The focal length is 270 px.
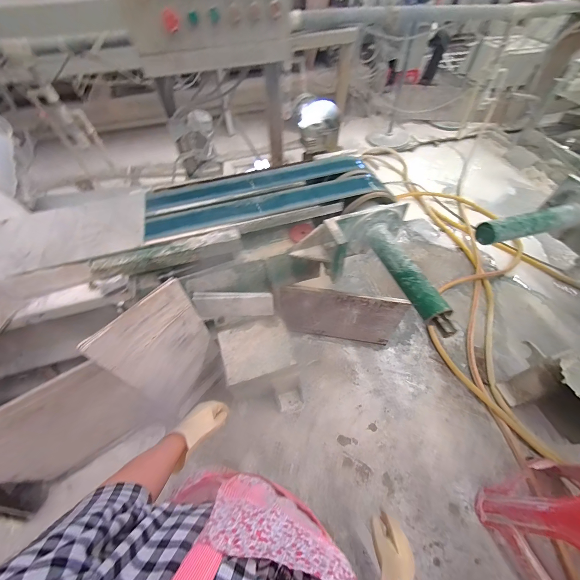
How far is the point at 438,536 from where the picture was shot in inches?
39.71

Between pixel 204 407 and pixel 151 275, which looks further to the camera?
pixel 151 275

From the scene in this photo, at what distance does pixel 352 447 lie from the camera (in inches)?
45.89

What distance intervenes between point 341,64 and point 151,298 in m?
2.12

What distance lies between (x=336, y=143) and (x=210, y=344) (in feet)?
7.37

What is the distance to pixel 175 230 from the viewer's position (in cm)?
91.7

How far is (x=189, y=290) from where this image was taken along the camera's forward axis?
3.366 ft

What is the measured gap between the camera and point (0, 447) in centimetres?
80.4

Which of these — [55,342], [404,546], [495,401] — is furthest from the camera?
[495,401]

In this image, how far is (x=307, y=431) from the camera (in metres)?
1.21

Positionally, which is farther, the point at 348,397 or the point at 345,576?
the point at 348,397

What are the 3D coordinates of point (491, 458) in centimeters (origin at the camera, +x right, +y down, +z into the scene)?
(83.0, 69.3, 109.7)

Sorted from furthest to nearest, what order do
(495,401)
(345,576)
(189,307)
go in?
(495,401) > (189,307) > (345,576)

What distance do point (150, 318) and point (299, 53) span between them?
2118 millimetres

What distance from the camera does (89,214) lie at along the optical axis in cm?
98.6

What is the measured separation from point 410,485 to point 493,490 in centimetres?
29.7

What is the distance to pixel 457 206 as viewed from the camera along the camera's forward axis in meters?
2.09

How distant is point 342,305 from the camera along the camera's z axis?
4.041 ft

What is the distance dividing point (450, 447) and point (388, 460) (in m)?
0.27

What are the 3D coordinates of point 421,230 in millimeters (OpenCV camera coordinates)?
(986, -443, 1996)

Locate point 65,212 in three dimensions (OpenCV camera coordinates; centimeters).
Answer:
(-85.0, -29.1, 100.6)

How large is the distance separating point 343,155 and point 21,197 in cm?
135.9

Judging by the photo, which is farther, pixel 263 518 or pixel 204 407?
pixel 204 407
